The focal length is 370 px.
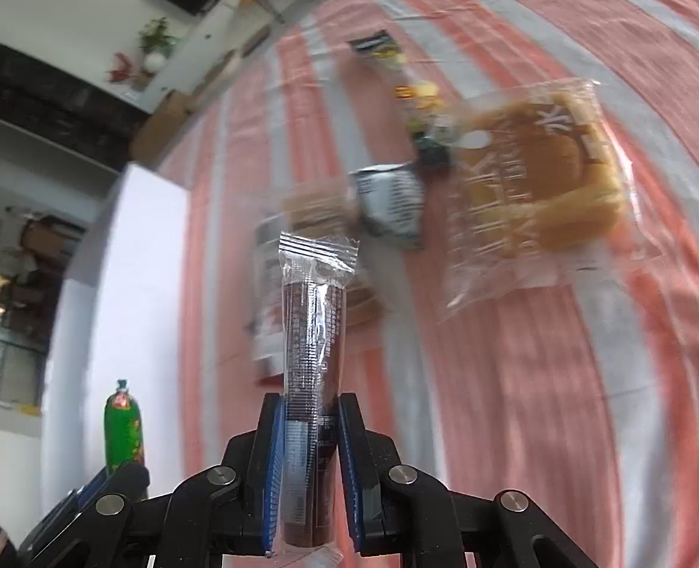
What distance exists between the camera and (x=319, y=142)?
1.061 ft

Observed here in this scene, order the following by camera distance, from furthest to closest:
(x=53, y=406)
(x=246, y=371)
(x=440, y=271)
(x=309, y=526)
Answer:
(x=53, y=406) → (x=246, y=371) → (x=440, y=271) → (x=309, y=526)

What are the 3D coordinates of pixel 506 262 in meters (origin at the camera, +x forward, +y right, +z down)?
(0.141, 0.064, -0.009)

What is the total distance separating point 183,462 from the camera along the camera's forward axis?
0.30 metres

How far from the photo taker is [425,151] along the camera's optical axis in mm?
222

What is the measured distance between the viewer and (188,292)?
1.275ft

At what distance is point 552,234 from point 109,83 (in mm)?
3462

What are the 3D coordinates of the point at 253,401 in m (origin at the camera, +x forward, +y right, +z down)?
(0.266, -0.073, 0.091)

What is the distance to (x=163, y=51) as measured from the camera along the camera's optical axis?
2240 millimetres

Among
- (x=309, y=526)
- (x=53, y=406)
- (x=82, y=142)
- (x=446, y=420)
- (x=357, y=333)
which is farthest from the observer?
(x=82, y=142)

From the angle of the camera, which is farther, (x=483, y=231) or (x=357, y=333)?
(x=357, y=333)

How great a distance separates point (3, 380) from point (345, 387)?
5090mm

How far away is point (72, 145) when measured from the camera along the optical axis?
258.6cm

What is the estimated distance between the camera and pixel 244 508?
6.7 centimetres

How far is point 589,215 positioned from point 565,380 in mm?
74

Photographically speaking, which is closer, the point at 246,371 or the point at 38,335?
the point at 246,371

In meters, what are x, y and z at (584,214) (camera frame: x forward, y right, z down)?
(0.123, 0.094, -0.029)

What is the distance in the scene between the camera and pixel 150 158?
2664mm

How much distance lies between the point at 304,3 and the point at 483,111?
252.7 centimetres

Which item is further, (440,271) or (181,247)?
(181,247)

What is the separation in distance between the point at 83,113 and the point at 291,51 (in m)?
3.21

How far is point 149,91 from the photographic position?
2.42 meters

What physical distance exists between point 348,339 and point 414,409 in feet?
0.21
